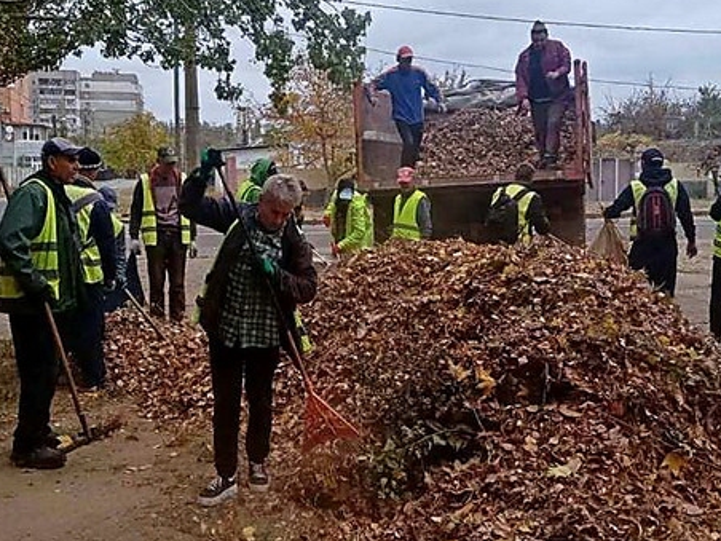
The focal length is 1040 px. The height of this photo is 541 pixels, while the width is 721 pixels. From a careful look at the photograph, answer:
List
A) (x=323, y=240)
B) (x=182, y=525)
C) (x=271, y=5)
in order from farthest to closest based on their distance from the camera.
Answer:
(x=323, y=240)
(x=271, y=5)
(x=182, y=525)

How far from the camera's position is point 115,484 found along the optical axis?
5.70m

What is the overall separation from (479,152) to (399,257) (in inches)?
124

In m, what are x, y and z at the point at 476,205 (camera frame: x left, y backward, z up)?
(-1.19, -10.65, 0.67)

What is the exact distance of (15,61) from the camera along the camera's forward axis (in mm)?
14975

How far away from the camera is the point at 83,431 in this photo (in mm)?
6425

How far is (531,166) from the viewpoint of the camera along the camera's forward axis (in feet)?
33.8

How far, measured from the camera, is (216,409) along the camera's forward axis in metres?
5.31

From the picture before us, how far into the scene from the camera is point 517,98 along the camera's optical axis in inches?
438

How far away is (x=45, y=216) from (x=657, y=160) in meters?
5.71

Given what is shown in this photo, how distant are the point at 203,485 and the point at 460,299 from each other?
1.99 metres

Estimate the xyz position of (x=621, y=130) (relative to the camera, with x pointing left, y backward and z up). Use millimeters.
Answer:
(-14003, -55607, 7541)

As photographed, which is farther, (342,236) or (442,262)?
(342,236)

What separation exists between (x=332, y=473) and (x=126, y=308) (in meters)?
4.27

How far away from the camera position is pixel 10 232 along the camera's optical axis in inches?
225

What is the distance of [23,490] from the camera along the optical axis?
18.3 ft

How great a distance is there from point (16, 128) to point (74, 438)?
7738 cm

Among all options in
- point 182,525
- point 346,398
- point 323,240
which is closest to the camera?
point 182,525

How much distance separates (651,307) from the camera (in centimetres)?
677

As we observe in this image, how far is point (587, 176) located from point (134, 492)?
6185 millimetres

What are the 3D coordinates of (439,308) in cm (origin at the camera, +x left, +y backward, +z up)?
(-50, -655, -24)

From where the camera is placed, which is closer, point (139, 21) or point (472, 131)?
point (472, 131)
